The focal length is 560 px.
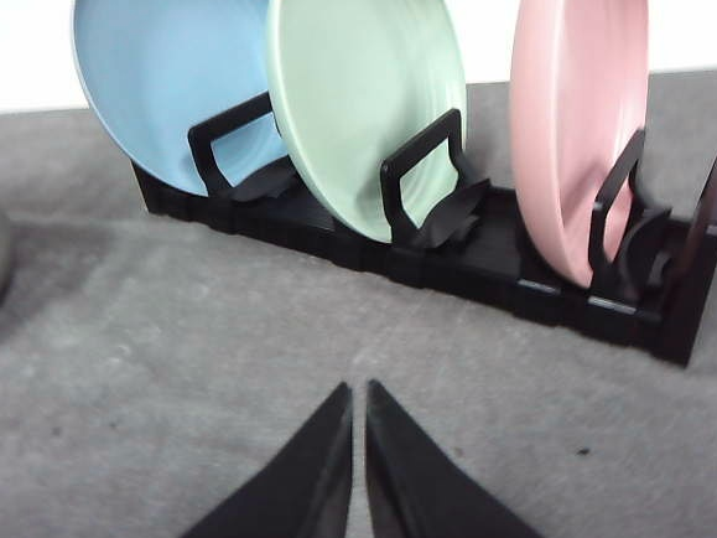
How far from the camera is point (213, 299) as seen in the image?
360 mm

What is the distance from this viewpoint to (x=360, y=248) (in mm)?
362

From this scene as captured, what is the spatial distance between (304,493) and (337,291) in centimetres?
27.7

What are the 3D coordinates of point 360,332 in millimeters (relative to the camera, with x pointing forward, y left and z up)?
(320, -1, -36)

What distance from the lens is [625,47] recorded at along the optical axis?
13.68 inches

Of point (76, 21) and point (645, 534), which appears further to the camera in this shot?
point (76, 21)

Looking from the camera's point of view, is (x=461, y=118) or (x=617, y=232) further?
(x=461, y=118)

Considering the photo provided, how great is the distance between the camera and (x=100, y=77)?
0.380m

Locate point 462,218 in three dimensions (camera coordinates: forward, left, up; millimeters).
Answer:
(382, -71, 34)

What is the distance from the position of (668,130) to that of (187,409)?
1.555ft

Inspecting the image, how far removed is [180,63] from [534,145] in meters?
0.315

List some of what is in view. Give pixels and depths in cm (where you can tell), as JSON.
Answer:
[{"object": "green plate", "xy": [364, 94], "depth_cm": 37.5}, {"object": "black rack", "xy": [495, 260]}, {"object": "blue plate", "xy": [167, 76], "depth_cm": 43.3}, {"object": "pink plate", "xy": [577, 107], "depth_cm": 33.4}]

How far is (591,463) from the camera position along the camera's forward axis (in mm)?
238

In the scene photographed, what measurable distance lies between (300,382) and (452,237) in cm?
14.7

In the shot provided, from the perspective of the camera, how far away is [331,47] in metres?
0.344

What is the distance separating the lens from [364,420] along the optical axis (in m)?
0.107

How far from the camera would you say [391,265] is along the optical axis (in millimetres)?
353

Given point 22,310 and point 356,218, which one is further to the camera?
point 22,310
